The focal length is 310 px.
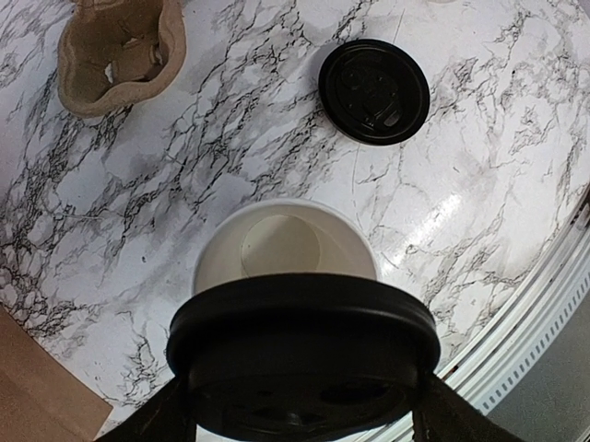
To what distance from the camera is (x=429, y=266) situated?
0.850 ft

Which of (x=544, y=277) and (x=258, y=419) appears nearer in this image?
(x=258, y=419)

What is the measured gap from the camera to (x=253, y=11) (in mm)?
221

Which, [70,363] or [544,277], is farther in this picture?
[544,277]

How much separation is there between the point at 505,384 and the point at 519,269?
0.494ft

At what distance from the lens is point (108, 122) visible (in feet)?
0.717

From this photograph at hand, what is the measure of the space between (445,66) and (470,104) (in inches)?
1.67

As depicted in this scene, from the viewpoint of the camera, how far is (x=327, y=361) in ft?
0.199

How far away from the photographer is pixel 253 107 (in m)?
0.231

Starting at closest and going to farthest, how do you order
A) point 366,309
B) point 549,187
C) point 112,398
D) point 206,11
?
1. point 366,309
2. point 206,11
3. point 112,398
4. point 549,187

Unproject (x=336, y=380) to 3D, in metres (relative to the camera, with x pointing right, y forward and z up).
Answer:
(0.008, 0.062, -0.033)

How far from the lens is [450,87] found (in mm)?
244

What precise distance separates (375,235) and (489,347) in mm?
193

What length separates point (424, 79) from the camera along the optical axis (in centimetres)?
21.8

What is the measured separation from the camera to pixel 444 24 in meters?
0.238

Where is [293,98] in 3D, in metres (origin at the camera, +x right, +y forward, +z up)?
(-0.005, 0.233, 0.102)

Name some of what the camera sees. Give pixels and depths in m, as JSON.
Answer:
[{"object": "cup", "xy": [286, 244], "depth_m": 0.242}, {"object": "round black lid", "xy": [300, 322], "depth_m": 0.065}]

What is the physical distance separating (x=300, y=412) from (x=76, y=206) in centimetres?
25.1
